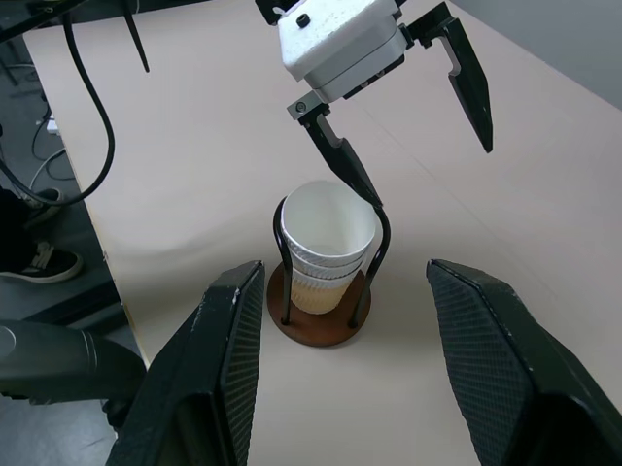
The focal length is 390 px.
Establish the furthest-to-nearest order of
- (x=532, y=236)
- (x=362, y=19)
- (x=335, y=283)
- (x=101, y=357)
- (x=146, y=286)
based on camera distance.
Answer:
1. (x=101, y=357)
2. (x=532, y=236)
3. (x=146, y=286)
4. (x=335, y=283)
5. (x=362, y=19)

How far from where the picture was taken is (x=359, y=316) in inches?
14.35

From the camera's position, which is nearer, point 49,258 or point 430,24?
point 430,24

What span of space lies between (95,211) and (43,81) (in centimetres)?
26.7

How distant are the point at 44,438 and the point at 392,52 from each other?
1.165 m

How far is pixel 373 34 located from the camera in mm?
149

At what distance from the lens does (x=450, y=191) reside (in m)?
0.487

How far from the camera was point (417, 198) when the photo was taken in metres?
0.477

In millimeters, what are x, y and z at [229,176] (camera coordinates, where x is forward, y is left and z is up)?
(475, 92, 71)

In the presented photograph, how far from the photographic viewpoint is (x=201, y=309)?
7.5 cm

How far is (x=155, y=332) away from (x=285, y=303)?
129 millimetres

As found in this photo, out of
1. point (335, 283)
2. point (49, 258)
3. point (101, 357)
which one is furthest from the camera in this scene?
point (49, 258)

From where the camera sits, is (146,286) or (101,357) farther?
(101,357)

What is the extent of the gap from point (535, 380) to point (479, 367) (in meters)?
0.016

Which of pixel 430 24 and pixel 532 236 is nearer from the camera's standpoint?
pixel 430 24

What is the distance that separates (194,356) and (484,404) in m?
0.055

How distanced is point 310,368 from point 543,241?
0.319 m

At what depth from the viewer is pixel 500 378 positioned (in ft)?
0.223

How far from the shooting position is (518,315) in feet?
0.234

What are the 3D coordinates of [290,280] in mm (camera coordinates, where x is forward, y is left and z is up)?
(309, 12, -37)

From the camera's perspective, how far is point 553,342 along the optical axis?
67mm

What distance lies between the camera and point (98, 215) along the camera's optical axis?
42.3cm

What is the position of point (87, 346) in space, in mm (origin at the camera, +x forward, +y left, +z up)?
(525, 298, -154)
